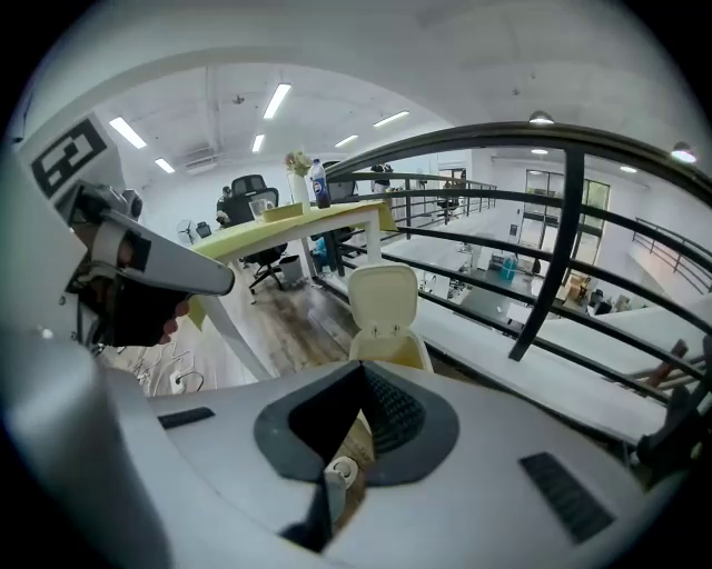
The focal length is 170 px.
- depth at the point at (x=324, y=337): 1052 millimetres
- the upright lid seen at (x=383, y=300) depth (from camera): 456 millimetres
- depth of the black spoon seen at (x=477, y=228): Not found
